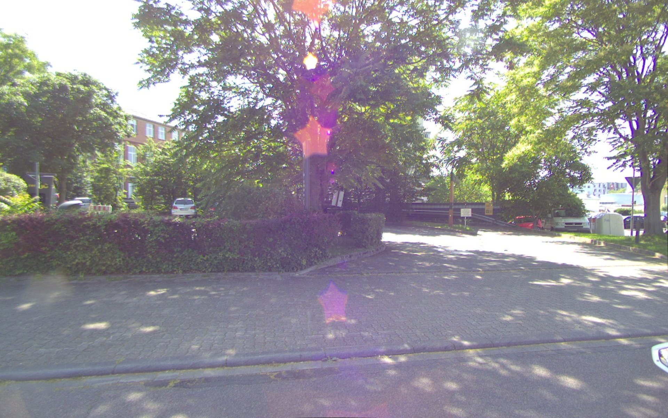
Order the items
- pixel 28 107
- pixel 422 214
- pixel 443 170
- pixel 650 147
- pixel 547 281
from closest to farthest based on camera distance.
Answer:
pixel 547 281, pixel 650 147, pixel 28 107, pixel 422 214, pixel 443 170

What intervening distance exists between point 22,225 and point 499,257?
10327 mm

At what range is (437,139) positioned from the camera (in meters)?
26.5

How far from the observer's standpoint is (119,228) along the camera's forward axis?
6.21 m

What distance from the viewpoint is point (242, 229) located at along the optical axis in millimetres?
6706

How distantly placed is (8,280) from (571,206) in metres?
24.7

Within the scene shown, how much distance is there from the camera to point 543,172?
2009cm

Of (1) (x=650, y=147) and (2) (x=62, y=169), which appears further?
(2) (x=62, y=169)

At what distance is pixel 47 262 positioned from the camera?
604 cm

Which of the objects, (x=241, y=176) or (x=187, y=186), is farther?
(x=187, y=186)

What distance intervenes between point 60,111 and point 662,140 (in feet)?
90.3

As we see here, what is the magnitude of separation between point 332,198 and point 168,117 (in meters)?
6.34

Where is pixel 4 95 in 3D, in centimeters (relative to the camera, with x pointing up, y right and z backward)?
(507, -1514, -1561)

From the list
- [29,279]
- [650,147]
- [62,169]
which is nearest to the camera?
[29,279]

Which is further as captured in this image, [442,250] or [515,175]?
[515,175]

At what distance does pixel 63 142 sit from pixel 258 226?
60.4ft

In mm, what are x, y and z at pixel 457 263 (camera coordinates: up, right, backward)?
(-1191, 2896, -8220)

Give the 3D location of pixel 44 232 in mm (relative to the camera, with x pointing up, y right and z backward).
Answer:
(-353, -5055, -5935)

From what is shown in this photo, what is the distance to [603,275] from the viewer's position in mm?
7486

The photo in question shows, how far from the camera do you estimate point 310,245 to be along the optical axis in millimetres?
7272

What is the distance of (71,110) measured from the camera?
17.7 m

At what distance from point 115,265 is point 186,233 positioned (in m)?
1.34

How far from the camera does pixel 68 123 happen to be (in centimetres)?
1874
